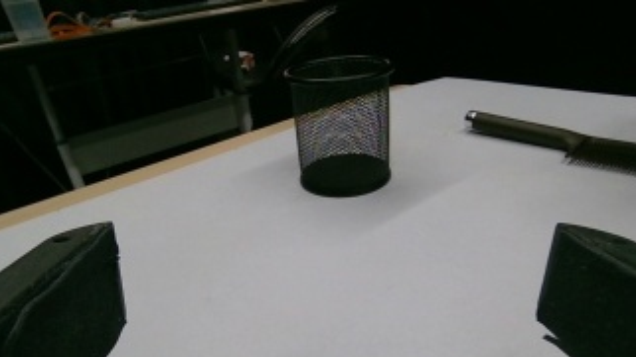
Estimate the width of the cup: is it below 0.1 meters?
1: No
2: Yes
2: Yes
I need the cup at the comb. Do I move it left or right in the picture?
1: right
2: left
1: right
